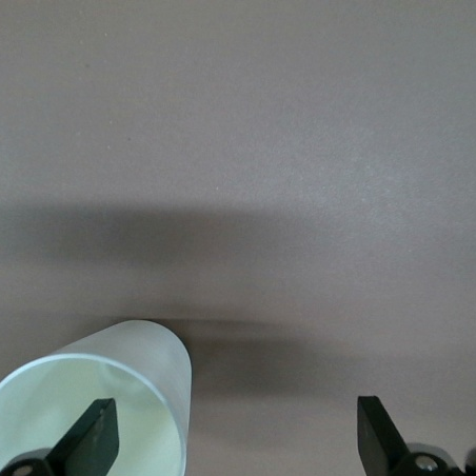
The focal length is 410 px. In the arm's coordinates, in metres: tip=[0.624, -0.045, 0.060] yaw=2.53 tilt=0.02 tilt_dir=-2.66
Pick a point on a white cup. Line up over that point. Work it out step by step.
White cup: pixel (133, 362)
Where the gripper would land: (242, 351)
Gap right in the image ≈ -0.036 m
Gap up in the image ≈ 0.022 m, ignoring height (the point only appears below the landing spot because of the viewpoint)
Image right, in the arm's axes = (cos(yaw), sin(yaw)) = (cos(2.53), sin(2.53)) = (-0.819, 0.574)
Image up, in the arm's axes = (-sin(yaw), cos(yaw)) = (-0.574, -0.819)
Move = gap right × image right + gap up × image up = -0.036 × (-0.819, 0.574) + 0.022 × (-0.574, -0.819) = (0.017, -0.039) m
New position = tip + move = (0.624, -0.045) + (0.017, -0.039) = (0.641, -0.084) m
Length of the move = √(0.017² + (-0.039)²) = 0.043 m
Lined up to begin with (within 0.02 m)? 0.043 ≥ 0.02, so no
